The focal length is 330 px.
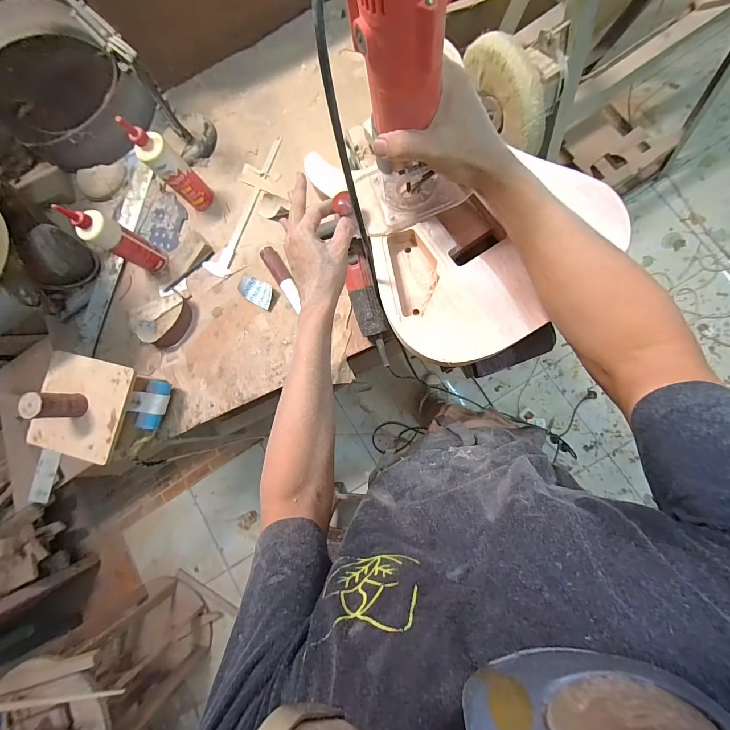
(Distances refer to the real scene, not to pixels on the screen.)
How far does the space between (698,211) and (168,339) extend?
6.502 ft

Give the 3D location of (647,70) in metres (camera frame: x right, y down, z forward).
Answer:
(1.175, -1.224, 1.363)

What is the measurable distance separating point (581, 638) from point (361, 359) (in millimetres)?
1310

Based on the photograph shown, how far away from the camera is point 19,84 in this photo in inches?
32.70

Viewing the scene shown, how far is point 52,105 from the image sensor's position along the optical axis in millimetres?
902

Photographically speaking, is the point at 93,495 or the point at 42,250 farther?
the point at 93,495

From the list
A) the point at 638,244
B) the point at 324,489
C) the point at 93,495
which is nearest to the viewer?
the point at 324,489

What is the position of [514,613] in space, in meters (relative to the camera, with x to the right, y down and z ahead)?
(0.084, 0.139, 0.184)

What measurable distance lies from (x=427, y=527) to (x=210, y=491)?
145.0 centimetres

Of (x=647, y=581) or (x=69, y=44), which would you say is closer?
(x=647, y=581)

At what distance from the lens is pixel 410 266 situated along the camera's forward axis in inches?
17.83

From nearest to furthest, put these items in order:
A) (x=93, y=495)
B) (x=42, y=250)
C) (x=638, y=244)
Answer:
(x=42, y=250) → (x=638, y=244) → (x=93, y=495)

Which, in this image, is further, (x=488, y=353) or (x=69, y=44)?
(x=69, y=44)

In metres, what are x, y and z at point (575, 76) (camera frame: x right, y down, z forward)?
(0.459, -0.628, 0.714)

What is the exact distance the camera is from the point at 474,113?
0.31 m

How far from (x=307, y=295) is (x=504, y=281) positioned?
0.790 feet

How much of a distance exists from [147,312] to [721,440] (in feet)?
3.36

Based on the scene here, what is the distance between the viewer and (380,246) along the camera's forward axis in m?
0.43

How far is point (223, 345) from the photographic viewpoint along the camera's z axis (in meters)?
0.80

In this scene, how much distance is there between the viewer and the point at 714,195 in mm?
1311

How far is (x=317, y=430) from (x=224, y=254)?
64.5 cm

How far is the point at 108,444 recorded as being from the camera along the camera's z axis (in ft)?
2.17

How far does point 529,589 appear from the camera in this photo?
0.635 feet
